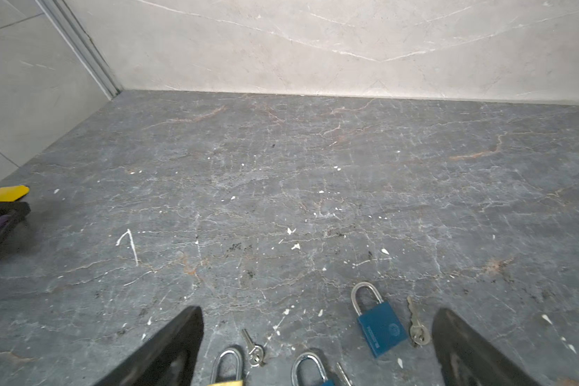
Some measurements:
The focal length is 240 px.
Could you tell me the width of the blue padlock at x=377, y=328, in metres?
My estimate is 0.036 m.
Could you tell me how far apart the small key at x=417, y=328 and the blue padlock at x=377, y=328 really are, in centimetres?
Approximately 4.3 cm.
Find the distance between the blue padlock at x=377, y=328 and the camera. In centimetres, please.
The camera is 22.7 cm from the blue padlock at x=377, y=328.
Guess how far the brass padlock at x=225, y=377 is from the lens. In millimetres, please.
Depth: 225 mm.
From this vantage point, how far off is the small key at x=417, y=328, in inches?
Close to 9.2 in.
